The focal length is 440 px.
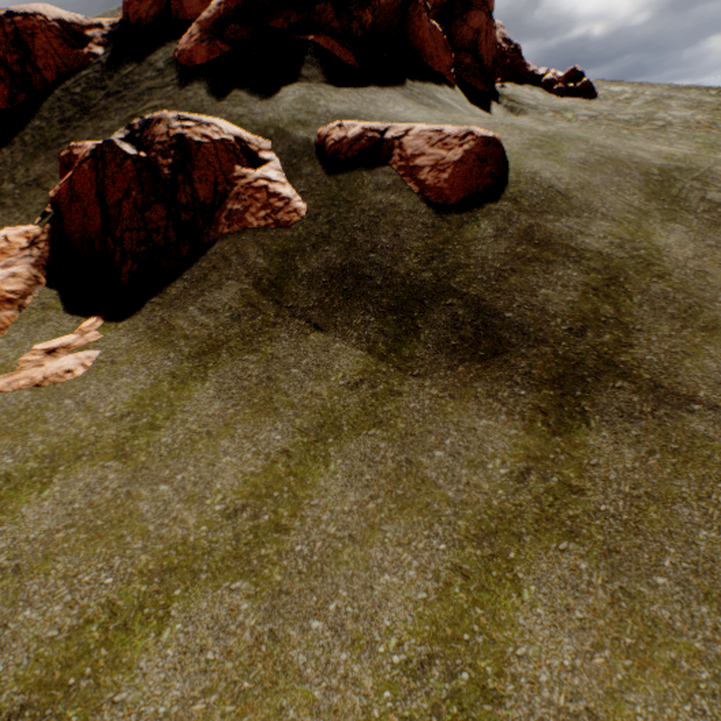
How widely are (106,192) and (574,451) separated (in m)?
12.2

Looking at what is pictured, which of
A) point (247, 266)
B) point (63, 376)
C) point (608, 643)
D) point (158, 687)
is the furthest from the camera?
point (247, 266)

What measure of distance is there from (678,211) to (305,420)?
11.1 metres

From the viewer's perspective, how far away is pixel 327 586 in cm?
555

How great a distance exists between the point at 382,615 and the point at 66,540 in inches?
173

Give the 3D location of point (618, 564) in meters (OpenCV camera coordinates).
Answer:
(3.32, 2.64, 5.73)

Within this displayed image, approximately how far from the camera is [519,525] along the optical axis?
6147 millimetres

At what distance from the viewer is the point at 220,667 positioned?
15.9 ft

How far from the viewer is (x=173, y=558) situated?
5.82 m

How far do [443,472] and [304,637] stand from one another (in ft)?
9.70

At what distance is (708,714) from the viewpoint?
4644mm

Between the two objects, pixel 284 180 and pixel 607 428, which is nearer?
pixel 607 428

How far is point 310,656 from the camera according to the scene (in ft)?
16.2

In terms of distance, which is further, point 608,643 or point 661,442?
point 661,442

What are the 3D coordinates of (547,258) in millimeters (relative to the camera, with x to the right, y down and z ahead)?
(3938, -2159, 9253)

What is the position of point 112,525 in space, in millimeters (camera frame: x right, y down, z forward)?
(-3523, 2340, 6159)

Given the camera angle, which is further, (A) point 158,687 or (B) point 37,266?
(B) point 37,266

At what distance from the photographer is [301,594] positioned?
215 inches

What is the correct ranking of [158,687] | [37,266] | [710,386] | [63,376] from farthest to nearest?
[37,266] → [63,376] → [710,386] → [158,687]

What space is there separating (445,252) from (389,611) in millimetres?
6938

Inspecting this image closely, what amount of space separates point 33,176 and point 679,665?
67.3ft

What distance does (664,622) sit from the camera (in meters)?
5.27

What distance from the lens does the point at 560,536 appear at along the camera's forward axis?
6.02m
